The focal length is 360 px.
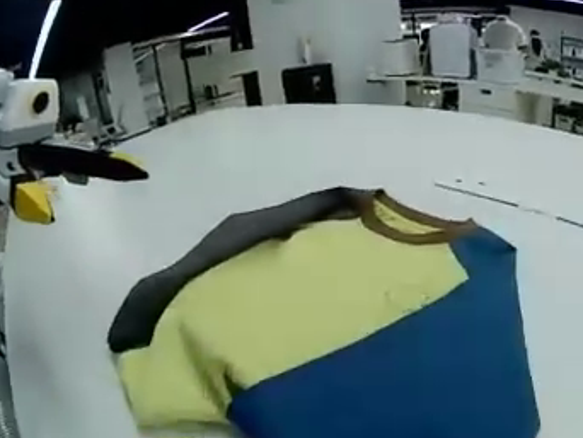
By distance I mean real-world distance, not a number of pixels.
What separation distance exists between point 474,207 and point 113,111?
6262 millimetres

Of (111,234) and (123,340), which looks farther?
(111,234)

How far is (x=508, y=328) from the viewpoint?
0.215 metres

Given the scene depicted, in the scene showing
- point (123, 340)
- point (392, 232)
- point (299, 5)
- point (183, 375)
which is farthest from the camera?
point (299, 5)

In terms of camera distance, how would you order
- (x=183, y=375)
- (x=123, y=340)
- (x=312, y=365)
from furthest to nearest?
(x=123, y=340) → (x=183, y=375) → (x=312, y=365)

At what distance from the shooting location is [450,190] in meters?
0.462

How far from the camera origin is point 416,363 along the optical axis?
0.611 ft

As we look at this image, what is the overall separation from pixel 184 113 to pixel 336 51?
409.5cm

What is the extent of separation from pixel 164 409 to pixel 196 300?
0.338 feet

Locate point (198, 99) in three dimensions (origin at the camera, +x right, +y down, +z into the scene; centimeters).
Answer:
(-163.9, -211.8, 592.2)

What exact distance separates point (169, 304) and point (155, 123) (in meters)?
6.278

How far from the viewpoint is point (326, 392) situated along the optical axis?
170 mm

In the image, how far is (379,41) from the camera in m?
2.870

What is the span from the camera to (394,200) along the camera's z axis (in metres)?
0.420

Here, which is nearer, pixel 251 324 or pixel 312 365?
pixel 312 365

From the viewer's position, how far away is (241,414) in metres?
0.163

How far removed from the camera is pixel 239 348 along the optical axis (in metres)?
0.222

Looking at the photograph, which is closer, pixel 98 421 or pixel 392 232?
pixel 98 421

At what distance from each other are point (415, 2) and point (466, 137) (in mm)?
5870

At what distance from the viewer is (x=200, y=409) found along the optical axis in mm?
193

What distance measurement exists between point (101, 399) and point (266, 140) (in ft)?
2.446

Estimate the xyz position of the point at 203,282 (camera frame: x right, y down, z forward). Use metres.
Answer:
(-0.077, 0.053, 0.304)

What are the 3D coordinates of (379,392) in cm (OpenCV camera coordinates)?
(4.5, 9.0, 16.7)
